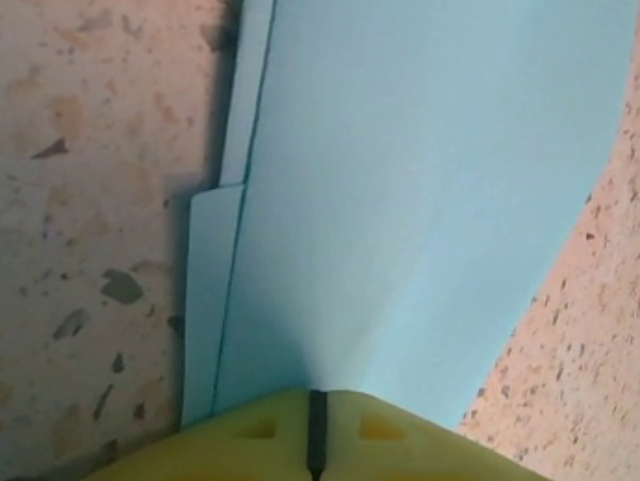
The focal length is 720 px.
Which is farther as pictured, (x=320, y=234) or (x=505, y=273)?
(x=505, y=273)

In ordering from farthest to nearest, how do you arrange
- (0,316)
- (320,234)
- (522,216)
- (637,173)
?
(637,173) > (522,216) > (320,234) > (0,316)

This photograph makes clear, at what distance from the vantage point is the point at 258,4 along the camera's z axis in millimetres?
72

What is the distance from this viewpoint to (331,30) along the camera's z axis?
8.0 cm

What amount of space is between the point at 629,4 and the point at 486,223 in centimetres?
5.6

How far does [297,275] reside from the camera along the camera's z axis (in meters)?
0.088

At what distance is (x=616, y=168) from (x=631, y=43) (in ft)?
0.086

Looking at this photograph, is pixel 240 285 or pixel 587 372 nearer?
pixel 240 285

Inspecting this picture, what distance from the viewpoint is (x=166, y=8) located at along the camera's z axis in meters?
0.065

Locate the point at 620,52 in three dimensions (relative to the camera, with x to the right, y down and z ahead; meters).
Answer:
(0.058, -0.036, 0.138)

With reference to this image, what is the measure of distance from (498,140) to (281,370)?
2.00 inches

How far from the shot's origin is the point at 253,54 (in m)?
0.074

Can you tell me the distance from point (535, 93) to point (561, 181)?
0.073 ft

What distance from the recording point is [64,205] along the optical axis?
6.4cm

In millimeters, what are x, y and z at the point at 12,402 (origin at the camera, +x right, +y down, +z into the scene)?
(-28, 15, 67)

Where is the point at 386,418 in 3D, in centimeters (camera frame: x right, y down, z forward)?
(0.7, 2.0, 8.4)

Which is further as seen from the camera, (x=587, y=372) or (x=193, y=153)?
(x=587, y=372)

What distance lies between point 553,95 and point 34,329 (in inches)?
3.66

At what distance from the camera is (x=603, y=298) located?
6.52 inches

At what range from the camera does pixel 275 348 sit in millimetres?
89

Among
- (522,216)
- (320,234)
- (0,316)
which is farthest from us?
(522,216)

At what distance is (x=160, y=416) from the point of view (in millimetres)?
80

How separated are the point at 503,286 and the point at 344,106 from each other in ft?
0.188
